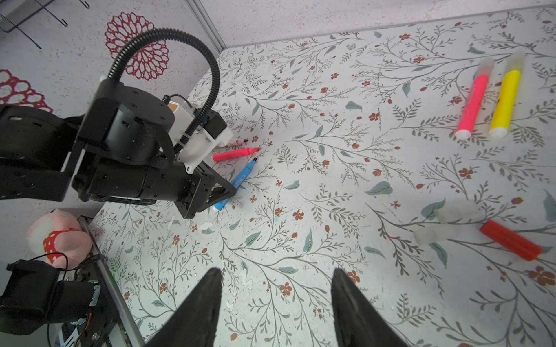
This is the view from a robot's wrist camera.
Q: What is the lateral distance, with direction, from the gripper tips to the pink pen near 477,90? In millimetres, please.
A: Around 279 millimetres to the right.
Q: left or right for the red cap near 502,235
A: Looks like right.
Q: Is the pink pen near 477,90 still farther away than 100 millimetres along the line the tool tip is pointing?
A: Yep
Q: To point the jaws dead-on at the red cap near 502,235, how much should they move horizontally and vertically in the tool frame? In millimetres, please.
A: The sideways and vertical offset from the gripper's axis to the red cap near 502,235 is 225 millimetres to the right and 53 millimetres down.
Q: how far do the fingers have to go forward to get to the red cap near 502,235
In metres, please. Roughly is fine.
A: 0.08 metres along the approach axis.
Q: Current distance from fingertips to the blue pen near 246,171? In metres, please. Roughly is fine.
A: approx 0.30 metres
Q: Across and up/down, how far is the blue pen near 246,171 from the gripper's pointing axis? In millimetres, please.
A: Go 55 millimetres to the left and 91 millimetres down.
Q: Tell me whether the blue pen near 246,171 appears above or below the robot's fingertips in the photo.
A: The blue pen near 246,171 appears above the robot's fingertips in the photo.
